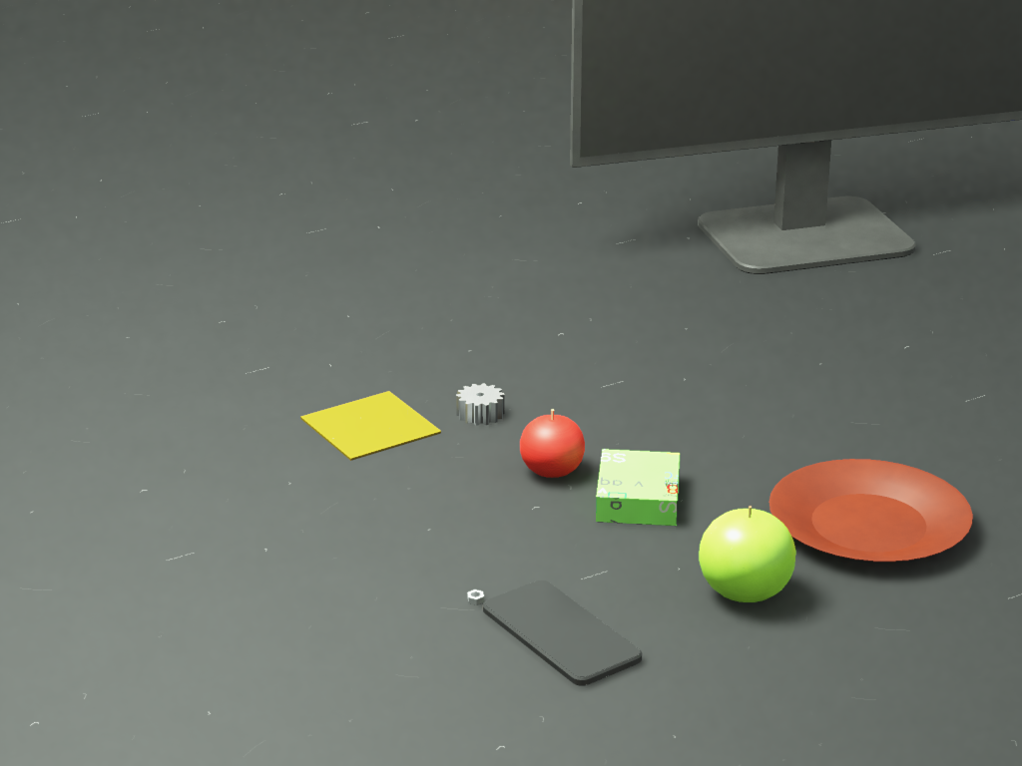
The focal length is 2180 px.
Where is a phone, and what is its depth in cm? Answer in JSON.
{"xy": [562, 632], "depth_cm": 179.8}
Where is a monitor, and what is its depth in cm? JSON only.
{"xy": [787, 100], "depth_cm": 245.8}
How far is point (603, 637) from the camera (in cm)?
179.2
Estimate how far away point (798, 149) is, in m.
2.502
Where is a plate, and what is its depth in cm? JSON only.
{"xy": [871, 510], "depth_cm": 198.4}
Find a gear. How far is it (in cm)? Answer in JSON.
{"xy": [480, 404], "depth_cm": 213.1}
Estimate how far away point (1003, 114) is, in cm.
254.7
